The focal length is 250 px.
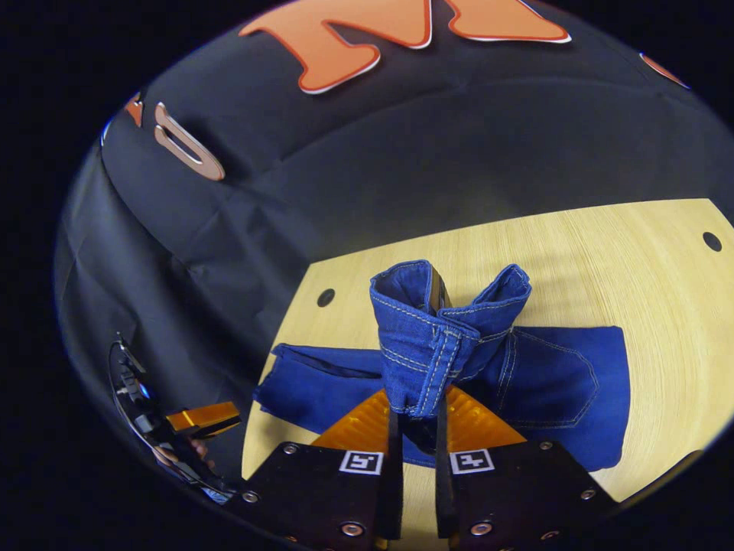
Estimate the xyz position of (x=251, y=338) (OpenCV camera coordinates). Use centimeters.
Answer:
(-47.7, 27.9, 89.3)

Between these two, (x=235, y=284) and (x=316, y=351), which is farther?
(x=235, y=284)

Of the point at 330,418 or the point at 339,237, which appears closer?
the point at 330,418

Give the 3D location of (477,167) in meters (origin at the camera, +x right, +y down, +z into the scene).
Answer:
(0.157, -0.185, 0.308)

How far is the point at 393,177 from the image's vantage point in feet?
1.20

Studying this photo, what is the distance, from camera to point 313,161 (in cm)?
36.1

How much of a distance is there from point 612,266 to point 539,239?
14.2cm

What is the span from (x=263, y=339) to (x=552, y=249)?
0.98 metres

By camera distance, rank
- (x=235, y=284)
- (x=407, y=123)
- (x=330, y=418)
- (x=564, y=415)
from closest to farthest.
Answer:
(x=564, y=415) < (x=407, y=123) < (x=330, y=418) < (x=235, y=284)

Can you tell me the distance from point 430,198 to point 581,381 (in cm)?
38.0

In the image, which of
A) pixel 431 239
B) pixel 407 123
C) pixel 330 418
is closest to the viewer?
pixel 407 123

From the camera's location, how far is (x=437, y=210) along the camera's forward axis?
416mm

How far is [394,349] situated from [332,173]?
1.185 ft

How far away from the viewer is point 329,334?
46.7 cm

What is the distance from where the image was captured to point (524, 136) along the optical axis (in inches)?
9.11

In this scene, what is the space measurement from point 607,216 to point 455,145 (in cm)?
32.3

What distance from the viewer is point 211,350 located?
0.72 m

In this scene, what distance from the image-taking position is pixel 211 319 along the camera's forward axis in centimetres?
77.1

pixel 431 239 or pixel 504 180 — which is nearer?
pixel 504 180

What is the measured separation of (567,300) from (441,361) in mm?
273

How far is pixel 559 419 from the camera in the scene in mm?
146

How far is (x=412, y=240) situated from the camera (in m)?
0.52

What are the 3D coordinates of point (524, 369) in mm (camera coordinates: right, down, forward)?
(164, 116, 206)
